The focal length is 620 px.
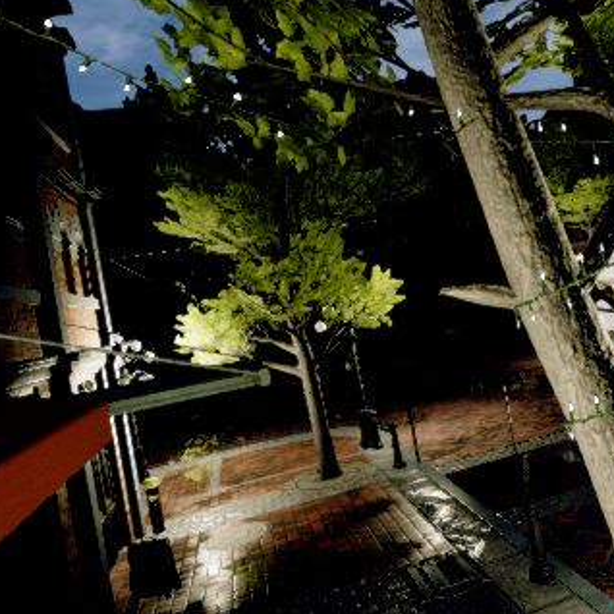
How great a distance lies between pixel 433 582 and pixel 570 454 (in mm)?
6027

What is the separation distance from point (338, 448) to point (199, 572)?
6158 mm

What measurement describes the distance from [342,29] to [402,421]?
49.1 feet

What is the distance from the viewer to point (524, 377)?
65.5 ft

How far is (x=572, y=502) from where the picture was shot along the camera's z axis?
8.67m

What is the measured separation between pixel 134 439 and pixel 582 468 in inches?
423

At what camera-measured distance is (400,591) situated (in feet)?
23.5

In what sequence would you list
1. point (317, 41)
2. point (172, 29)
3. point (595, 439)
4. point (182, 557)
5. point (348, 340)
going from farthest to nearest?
1. point (348, 340)
2. point (182, 557)
3. point (172, 29)
4. point (317, 41)
5. point (595, 439)

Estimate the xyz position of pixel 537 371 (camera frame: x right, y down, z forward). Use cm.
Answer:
(807, 225, 2051)

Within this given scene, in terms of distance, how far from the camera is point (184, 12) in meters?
3.89

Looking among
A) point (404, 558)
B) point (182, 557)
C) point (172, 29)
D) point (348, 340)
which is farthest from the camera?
point (348, 340)

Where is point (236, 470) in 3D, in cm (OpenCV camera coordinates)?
(-151, 382, 1537)

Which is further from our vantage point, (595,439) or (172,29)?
(172,29)

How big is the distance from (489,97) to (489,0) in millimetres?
1326

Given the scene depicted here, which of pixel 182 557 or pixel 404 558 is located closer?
pixel 404 558

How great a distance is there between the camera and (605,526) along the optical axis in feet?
25.2

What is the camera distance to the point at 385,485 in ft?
37.3

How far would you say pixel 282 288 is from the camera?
11734 mm

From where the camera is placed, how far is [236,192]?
10.8m

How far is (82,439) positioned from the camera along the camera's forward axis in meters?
3.65

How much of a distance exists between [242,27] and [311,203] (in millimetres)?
7856

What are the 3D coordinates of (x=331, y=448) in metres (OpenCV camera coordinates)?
(0.58, 2.80, 12.56)

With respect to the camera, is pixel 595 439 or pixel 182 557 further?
pixel 182 557
